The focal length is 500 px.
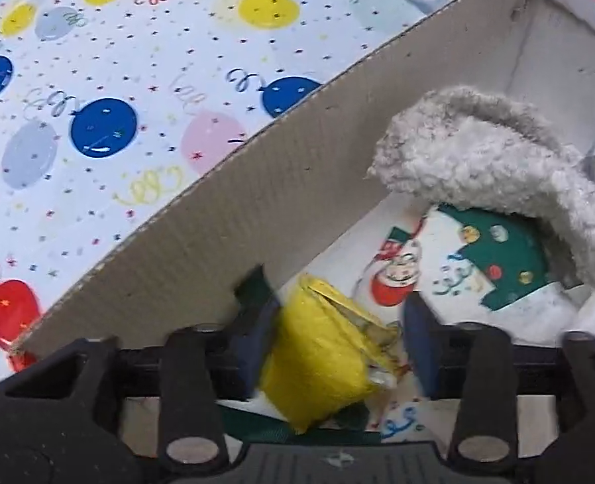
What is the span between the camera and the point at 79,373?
8.4cm

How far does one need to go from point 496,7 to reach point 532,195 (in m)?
0.10

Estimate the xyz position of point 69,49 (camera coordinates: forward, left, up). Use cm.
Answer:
(33.2, 17.9, 14.2)

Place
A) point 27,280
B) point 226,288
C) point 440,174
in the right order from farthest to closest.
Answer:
point 27,280, point 226,288, point 440,174

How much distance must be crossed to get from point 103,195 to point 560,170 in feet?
0.79

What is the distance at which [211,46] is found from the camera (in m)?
0.32

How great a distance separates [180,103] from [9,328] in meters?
0.17

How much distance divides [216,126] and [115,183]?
0.07m

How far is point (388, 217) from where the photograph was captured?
0.25 m

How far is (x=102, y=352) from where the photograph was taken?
90 mm

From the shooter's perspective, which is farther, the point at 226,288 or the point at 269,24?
the point at 269,24

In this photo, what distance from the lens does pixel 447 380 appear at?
99 millimetres

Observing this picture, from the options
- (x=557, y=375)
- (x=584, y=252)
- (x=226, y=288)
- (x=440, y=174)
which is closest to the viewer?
(x=557, y=375)

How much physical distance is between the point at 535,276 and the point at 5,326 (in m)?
0.27

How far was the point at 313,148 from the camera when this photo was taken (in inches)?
6.93

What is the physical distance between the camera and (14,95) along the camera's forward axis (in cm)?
31.8

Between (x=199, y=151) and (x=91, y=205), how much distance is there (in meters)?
0.07

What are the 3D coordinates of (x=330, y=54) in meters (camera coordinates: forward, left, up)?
(0.310, -0.021, 0.123)

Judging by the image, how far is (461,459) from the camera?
0.06 metres

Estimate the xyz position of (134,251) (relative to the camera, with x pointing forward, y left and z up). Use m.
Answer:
(0.143, 0.049, -0.004)

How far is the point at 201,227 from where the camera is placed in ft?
0.52

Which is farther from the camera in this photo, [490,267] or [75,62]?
[75,62]

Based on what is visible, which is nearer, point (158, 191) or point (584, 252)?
point (584, 252)
